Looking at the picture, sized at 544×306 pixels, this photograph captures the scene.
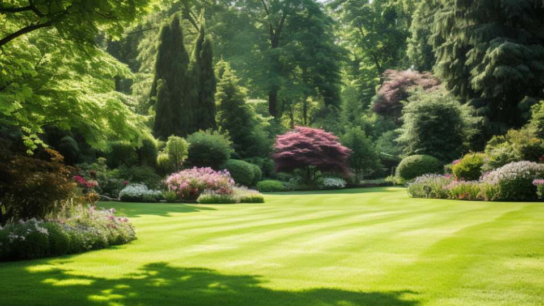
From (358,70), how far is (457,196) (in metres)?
34.7

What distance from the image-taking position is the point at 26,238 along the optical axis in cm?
639

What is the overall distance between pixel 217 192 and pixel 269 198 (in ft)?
9.94

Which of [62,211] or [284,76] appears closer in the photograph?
[62,211]

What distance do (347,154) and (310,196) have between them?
7.53 metres

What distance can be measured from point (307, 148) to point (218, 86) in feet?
29.8

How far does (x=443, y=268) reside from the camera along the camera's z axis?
219 inches

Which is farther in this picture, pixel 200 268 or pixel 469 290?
pixel 200 268

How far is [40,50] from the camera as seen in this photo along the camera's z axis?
12.1 metres

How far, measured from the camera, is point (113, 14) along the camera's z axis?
5.95m

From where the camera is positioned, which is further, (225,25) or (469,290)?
(225,25)

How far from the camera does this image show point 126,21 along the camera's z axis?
635 centimetres

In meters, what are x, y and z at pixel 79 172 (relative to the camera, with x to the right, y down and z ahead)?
(-7.33, 0.74, 15.98)

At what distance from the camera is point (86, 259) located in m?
6.39

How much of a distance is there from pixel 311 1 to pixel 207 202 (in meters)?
30.4

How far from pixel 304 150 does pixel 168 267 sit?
2006 centimetres

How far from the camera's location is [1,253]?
6113 millimetres

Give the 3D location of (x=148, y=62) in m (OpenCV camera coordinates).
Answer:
(-11.23, -8.24, 38.34)

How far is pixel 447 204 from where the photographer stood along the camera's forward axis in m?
14.0

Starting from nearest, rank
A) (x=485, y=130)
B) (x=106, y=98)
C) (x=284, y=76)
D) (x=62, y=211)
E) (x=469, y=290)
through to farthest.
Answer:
(x=469, y=290), (x=62, y=211), (x=106, y=98), (x=485, y=130), (x=284, y=76)

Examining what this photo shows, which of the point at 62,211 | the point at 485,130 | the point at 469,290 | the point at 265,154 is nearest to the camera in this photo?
the point at 469,290

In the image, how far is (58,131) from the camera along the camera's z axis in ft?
60.8

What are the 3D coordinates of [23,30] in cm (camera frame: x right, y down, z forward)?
(-348, -171, 589)
